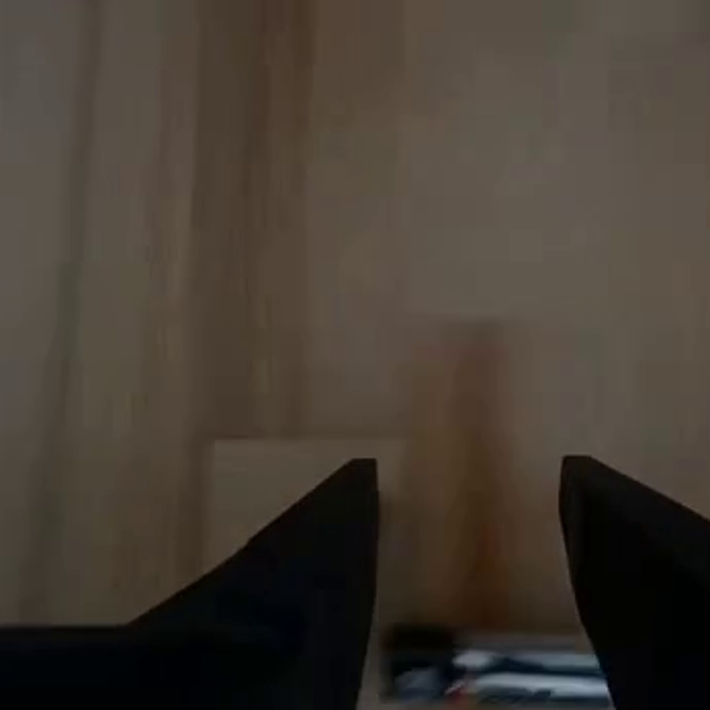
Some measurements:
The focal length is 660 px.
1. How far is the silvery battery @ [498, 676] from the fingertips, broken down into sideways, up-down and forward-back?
right by 0.005 meters, down by 0.041 meters, forward by 0.001 meters
